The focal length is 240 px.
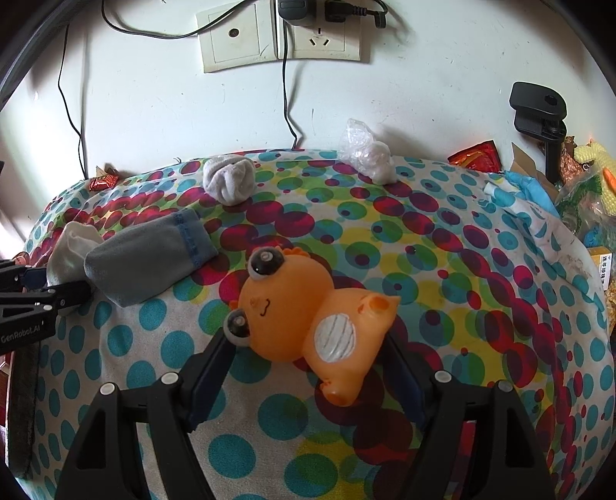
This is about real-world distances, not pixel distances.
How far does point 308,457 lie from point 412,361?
0.067 metres

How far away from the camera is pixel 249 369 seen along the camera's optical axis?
11.4 cm

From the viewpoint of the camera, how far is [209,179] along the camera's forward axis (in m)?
0.187

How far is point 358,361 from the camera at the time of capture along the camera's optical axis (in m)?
0.077

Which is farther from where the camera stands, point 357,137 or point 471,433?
point 357,137

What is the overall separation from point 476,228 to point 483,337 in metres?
0.110

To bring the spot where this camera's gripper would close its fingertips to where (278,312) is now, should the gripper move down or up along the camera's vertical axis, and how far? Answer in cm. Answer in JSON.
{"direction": "up", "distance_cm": 1.8}

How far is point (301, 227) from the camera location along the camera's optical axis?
0.179 m

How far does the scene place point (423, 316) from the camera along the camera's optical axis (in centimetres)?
12.7

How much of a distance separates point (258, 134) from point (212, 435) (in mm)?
295

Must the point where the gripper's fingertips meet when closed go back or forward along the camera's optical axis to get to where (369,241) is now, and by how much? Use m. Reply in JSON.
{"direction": "forward", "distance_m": 0.038}

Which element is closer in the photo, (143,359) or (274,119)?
(143,359)

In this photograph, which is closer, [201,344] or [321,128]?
[201,344]

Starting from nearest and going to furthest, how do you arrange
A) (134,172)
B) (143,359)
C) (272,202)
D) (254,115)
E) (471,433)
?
1. (471,433)
2. (143,359)
3. (272,202)
4. (254,115)
5. (134,172)

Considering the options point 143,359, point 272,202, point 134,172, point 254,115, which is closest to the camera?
point 143,359

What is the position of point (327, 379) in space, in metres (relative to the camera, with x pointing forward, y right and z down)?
(0.081, 0.009, 0.043)

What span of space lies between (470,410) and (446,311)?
0.264 feet

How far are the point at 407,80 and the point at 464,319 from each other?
24.9 centimetres

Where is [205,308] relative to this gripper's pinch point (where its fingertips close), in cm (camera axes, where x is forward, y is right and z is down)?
(0.9, -6.3, -0.9)

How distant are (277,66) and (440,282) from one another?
259 mm

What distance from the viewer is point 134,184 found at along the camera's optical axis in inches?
10.17

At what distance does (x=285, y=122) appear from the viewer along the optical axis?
24.0 centimetres

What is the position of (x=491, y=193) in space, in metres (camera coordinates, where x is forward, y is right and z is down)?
(0.174, 0.189, -0.073)

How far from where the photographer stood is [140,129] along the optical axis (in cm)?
22.8

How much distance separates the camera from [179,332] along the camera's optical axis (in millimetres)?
128

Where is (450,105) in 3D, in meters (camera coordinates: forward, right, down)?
(0.195, 0.177, -0.194)

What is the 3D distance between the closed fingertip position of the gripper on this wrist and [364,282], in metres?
0.048
